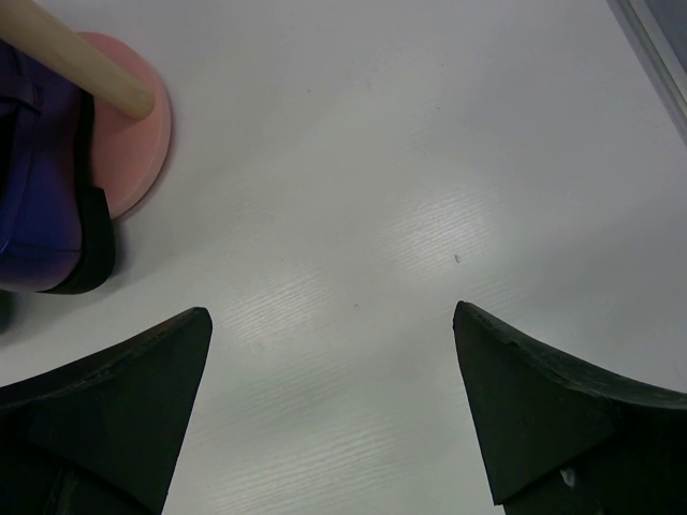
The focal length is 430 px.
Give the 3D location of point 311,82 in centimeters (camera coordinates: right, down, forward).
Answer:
(-3.0, -16.0, 38.0)

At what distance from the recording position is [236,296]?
37.3 centimetres

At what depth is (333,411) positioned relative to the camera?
1.151 ft

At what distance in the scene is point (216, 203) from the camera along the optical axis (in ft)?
1.258

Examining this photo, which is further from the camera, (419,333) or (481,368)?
(419,333)

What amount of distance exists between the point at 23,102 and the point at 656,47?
0.494 m

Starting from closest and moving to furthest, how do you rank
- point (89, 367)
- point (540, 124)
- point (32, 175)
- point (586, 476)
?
point (586, 476), point (89, 367), point (32, 175), point (540, 124)

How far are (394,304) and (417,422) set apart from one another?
0.315 ft

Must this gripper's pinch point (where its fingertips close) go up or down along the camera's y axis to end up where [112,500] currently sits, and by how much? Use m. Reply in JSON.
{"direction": "down", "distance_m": 0.031}

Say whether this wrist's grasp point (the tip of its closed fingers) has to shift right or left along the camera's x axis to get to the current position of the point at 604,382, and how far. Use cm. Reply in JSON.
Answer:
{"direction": "right", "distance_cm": 5.4}

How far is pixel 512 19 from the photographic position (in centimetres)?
35.7

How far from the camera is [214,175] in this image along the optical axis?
38.6 cm

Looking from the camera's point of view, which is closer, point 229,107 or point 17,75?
point 17,75

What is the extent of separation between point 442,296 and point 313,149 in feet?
0.553

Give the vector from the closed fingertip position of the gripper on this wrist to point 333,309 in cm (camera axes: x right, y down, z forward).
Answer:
(-0.5, 2.2, 20.9)

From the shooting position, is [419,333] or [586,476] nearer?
[586,476]

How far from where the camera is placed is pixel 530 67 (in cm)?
35.1

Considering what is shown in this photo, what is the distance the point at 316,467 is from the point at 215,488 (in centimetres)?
9.1

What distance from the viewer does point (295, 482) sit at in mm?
350

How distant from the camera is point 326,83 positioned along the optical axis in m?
0.378

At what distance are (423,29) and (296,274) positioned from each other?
24.1 cm

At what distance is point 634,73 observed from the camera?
33.8cm

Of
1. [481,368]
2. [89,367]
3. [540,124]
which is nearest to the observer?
[89,367]

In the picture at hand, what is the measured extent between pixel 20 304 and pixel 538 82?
0.513 metres

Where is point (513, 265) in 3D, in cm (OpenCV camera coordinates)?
(13.5, 0.4, 33.9)

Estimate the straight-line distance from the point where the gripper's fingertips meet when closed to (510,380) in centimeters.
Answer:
6.7

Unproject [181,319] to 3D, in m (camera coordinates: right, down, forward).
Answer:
(-0.049, 0.018, 0.127)
